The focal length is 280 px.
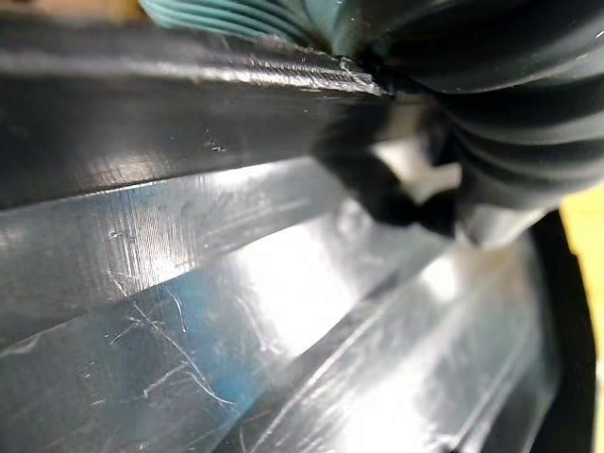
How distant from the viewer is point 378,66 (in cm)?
6.9

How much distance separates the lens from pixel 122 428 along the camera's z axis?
6.3 cm

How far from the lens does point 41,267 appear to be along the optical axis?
5.9 cm

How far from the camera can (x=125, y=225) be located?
2.70 inches

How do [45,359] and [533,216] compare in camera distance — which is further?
[533,216]

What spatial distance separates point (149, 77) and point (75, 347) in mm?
58

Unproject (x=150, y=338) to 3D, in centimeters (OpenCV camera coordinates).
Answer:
(-3.8, 2.4, 6.9)

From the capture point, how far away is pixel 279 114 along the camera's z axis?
66mm

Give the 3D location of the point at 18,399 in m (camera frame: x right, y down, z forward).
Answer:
(-0.054, 0.030, 0.052)

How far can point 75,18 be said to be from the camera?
3.1 centimetres

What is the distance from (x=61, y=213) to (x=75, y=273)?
0.013 m

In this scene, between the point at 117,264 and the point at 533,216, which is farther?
the point at 533,216

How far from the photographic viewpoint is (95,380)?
0.205ft

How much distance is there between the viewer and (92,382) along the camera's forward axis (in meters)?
0.062

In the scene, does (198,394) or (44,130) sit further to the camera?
(198,394)

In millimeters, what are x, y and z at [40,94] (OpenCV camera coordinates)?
(-34, -18, 36)

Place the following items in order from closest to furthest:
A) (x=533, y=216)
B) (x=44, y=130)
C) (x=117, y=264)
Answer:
(x=44, y=130) → (x=117, y=264) → (x=533, y=216)

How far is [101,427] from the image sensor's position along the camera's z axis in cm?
6.2

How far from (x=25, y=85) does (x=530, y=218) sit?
118 mm

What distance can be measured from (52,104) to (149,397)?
62 millimetres

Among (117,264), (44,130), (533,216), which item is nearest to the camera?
(44,130)

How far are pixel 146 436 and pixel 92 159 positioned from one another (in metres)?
0.062
